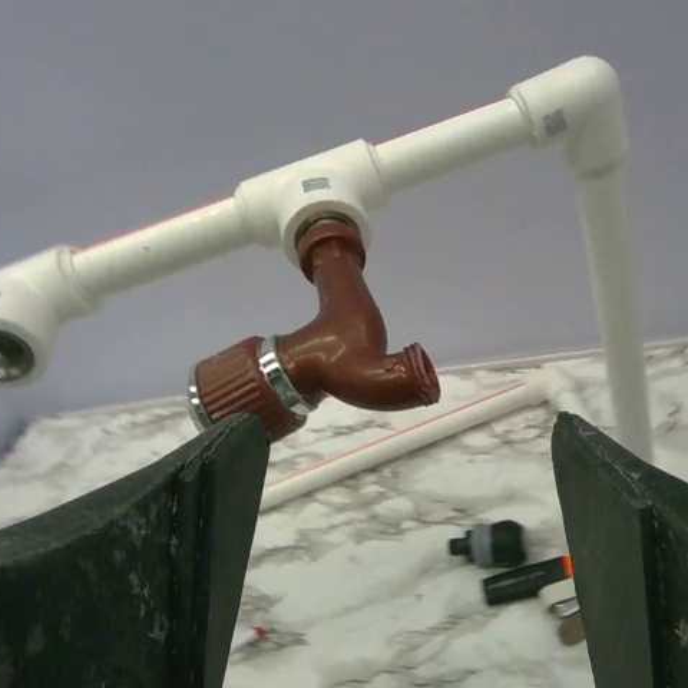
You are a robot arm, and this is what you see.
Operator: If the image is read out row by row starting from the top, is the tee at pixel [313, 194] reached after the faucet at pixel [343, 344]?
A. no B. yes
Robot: A
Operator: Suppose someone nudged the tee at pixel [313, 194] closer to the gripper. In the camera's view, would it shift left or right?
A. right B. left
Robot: A
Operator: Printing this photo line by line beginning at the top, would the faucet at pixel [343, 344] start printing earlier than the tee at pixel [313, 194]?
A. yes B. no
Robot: B
